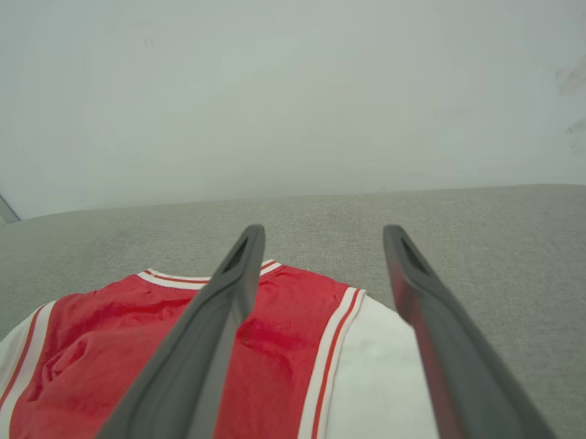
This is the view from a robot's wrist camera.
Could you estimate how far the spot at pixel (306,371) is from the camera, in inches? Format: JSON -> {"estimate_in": 8.6}
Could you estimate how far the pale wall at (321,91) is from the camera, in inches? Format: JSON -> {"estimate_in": 21.2}
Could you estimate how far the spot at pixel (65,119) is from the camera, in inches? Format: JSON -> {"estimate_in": 26.9}
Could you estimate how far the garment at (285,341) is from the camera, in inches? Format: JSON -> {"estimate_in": 9.4}
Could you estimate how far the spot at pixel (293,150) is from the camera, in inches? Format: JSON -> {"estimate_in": 24.1}
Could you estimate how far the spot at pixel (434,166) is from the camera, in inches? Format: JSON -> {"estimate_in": 22.4}
